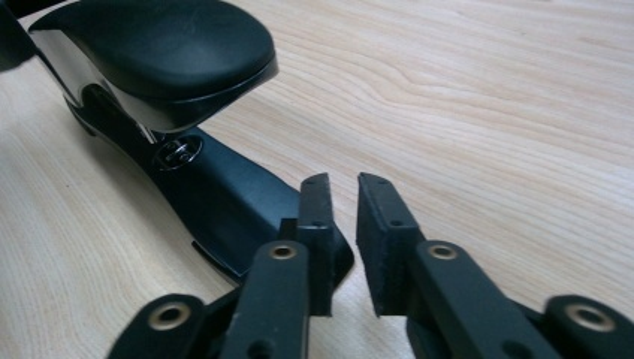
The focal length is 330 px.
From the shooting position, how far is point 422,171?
16.7cm

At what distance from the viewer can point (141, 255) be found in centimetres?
15.5

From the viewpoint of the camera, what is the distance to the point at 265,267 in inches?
2.41

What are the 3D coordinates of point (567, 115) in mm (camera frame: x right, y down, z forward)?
(141, -36, 180)

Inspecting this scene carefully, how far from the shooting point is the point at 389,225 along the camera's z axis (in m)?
0.072

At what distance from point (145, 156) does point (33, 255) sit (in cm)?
7.2

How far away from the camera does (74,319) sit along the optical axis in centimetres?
13.8

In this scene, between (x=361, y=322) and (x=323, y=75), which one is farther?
(x=323, y=75)

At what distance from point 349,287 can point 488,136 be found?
0.115 meters

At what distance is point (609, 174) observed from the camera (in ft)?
0.502

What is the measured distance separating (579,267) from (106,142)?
0.824ft

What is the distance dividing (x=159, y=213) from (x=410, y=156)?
13.7cm

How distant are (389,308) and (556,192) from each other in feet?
0.401

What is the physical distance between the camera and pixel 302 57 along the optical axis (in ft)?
0.827

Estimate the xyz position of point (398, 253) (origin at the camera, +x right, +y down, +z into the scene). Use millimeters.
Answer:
(19, 16, 73)

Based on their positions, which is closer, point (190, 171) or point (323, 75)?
point (190, 171)

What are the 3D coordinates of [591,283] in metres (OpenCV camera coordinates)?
(0.105, 0.039, 0.123)

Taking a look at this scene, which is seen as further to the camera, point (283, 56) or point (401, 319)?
point (283, 56)

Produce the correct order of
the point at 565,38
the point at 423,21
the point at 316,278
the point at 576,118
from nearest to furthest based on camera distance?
1. the point at 316,278
2. the point at 576,118
3. the point at 565,38
4. the point at 423,21

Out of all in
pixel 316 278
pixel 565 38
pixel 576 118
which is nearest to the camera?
pixel 316 278

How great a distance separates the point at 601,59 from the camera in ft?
0.684

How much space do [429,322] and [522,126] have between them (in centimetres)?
16.1

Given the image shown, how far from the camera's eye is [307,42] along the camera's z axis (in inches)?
10.47
